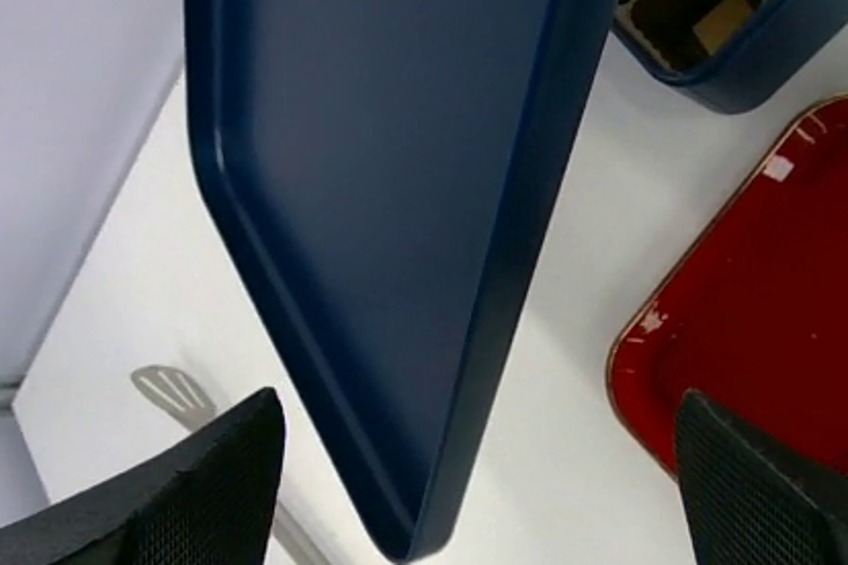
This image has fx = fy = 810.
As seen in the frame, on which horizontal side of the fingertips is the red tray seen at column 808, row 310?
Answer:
right
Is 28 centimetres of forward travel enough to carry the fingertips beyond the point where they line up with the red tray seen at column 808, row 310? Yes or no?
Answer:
yes
